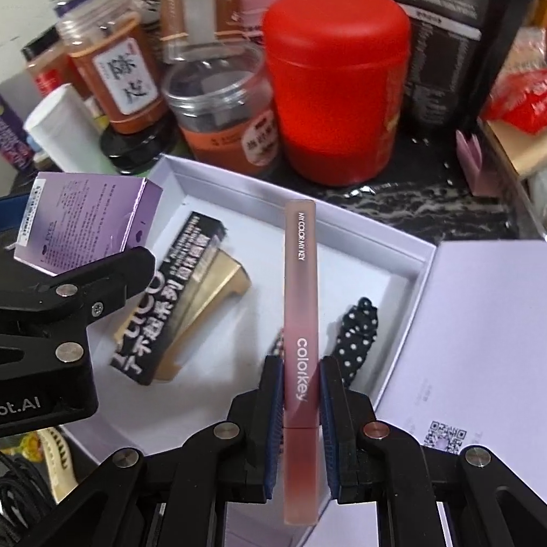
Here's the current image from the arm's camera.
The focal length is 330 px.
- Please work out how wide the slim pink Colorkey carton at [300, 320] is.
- 1.2 cm
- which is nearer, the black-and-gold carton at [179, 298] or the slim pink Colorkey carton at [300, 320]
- The slim pink Colorkey carton
